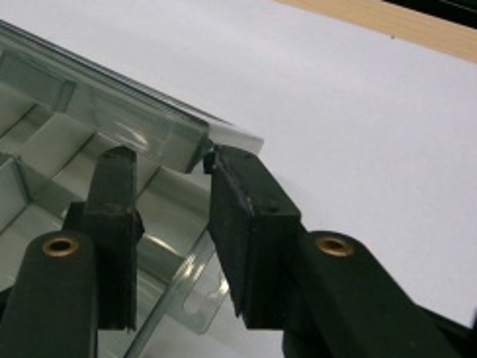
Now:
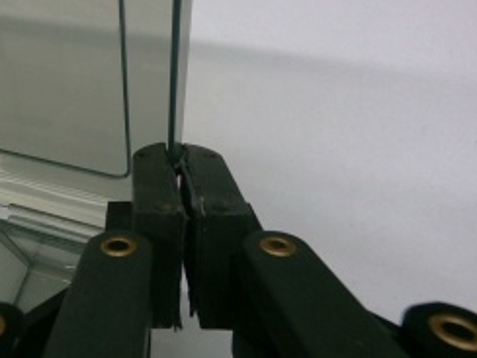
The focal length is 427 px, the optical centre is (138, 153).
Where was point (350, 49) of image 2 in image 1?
[387, 98]
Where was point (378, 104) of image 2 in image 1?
[396, 133]
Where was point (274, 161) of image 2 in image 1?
[321, 147]
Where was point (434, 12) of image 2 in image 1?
[450, 89]
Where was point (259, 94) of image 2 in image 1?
[319, 109]
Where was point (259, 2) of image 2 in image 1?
[331, 55]
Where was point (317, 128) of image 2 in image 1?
[353, 136]
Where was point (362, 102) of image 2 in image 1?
[386, 129]
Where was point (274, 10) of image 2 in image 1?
[341, 62]
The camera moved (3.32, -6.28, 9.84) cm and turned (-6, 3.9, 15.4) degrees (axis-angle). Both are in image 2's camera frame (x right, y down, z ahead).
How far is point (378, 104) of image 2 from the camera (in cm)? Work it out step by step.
In image 1: (396, 133)
Lens distortion: small
Without the rotation = (396, 133) rotated by (6, -3.9, -15.4) degrees = (342, 27)
Parallax in y = 27 - 104 = -77 px
Pixels from centre = 27 - 153 = -126 px
Depth = (focal length * move down - pixels from centre * move ahead) / parallax = (427 * (-6.28) - (-126) * 9.84) / (-77) = (-2681.56 - (-1239.84)) / (-77) = -1441.72 / (-77) = 18.7 cm
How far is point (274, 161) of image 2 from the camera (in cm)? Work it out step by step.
In image 1: (321, 147)
Lens distortion: small
Without the rotation = (321, 147) rotated by (6, -3.9, -15.4) degrees = (276, 59)
Parallax in y = 59 - 161 = -102 px
Pixels from centre = 59 - 153 = -94 px
Depth = (focal length * move down - pixels from centre * move ahead) / parallax = (427 * (-6.28) - (-94) * 9.84) / (-102) = (-2681.56 - (-924.96)) / (-102) = -1756.6 / (-102) = 17.2 cm
